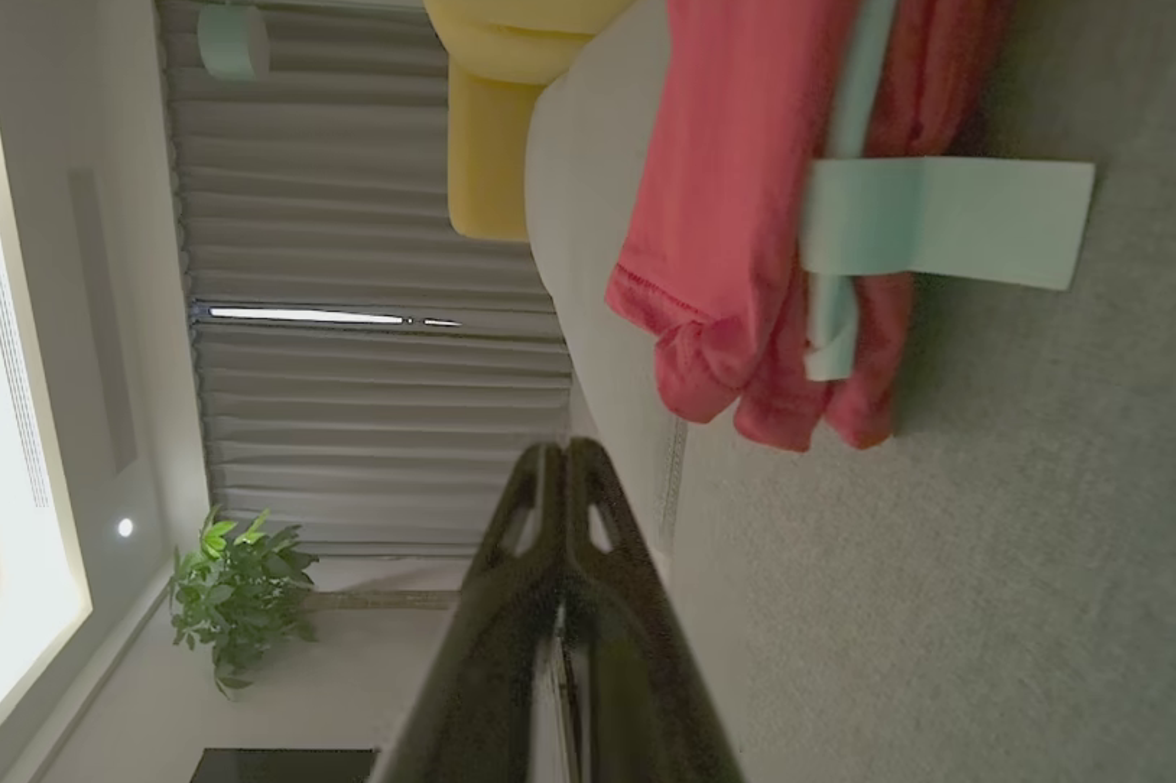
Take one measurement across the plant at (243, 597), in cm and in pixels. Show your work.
Actual size ≈ 71.8 cm
Endpoints: (242, 531), (245, 686)
Size in pixels = sqrt((245 - 242)^2 + (686 - 531)^2) = 155 px
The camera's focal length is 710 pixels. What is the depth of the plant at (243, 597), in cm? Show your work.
Distance = focal length * actual size / size in pixels = 710 * 71.8 / 155 = 328.9 cm
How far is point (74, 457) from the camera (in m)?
3.234
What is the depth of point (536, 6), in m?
1.181
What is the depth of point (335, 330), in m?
3.781
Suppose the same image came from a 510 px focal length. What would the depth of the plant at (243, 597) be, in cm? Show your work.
Distance = focal length * actual size / size in pixels = 510 * 71.8 / 155 = 236.2 cm
